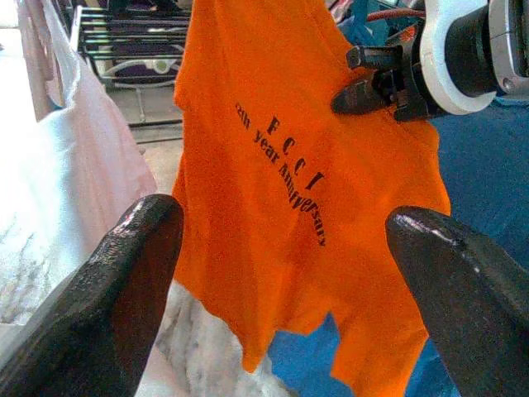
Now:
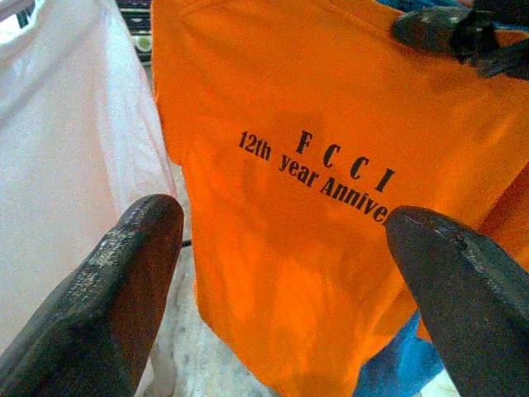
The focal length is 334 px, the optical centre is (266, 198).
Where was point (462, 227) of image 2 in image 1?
on the gripper
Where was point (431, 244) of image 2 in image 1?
on the gripper
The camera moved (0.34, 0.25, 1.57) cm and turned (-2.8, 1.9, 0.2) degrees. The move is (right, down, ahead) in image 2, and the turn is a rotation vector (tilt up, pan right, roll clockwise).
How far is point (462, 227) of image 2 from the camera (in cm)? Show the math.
Match in image 1: it moves with the camera, so can't triangulate
Depth ~ 8.2 cm
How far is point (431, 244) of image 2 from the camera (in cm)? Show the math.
Match in image 1: it moves with the camera, so can't triangulate
Depth ~ 8.3 cm
